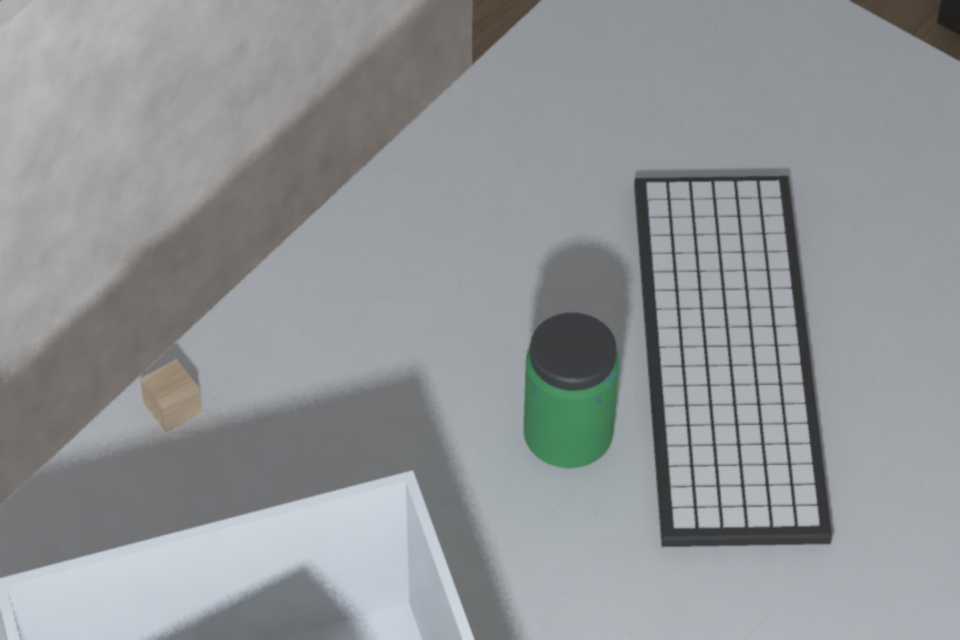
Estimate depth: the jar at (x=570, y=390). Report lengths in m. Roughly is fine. roughly 2.0 metres
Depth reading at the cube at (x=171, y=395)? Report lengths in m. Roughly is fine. roughly 2.1 metres
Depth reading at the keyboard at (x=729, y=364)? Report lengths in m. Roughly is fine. roughly 2.1 metres
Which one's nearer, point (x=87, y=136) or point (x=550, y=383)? point (x=550, y=383)
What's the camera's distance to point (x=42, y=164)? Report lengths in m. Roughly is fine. roughly 2.3 metres
